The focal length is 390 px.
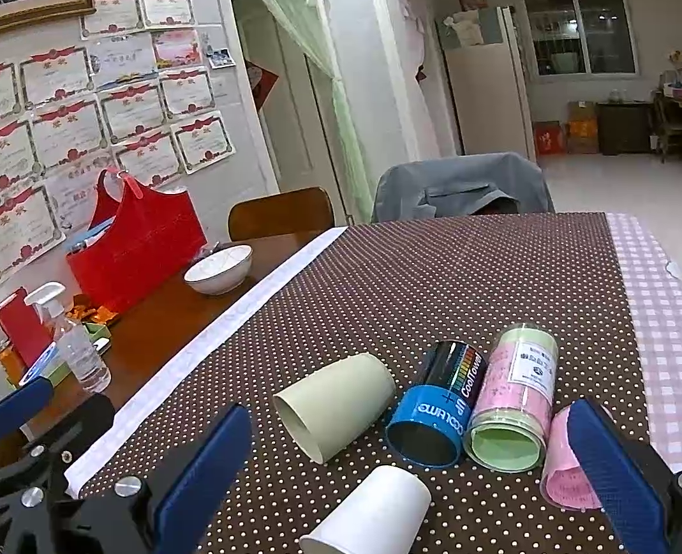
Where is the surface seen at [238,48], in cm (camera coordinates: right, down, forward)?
(-52.0, -105.7, 158.8)

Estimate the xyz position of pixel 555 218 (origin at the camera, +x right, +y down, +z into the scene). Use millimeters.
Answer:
(423, -122, 698)

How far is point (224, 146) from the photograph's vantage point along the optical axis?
156.8cm

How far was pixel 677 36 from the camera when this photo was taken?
2.73m

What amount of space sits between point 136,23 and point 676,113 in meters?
4.61

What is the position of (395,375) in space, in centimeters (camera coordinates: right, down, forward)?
(6.1, 11.3, 44.1)

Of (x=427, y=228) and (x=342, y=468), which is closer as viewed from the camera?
(x=342, y=468)

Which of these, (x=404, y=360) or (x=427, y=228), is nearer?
(x=404, y=360)

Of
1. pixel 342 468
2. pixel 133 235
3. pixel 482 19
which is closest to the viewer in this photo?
pixel 342 468

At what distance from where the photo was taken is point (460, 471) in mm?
299

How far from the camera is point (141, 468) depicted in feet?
1.33

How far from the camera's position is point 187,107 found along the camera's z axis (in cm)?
137.8

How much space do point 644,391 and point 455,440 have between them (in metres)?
0.20

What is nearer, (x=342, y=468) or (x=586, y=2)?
(x=342, y=468)

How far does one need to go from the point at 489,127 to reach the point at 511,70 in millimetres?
636

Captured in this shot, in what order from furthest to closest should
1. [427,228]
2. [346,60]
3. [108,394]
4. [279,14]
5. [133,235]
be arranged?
[346,60] → [279,14] → [133,235] → [427,228] → [108,394]

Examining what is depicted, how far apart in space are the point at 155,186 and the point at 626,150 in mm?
4652

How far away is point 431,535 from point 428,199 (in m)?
0.96

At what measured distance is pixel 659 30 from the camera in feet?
9.33

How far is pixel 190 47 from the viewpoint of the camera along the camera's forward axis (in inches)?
52.95

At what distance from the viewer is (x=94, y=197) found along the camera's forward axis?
41.77 inches

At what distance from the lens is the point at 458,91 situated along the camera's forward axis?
349.1cm

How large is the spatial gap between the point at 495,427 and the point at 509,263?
0.40 meters
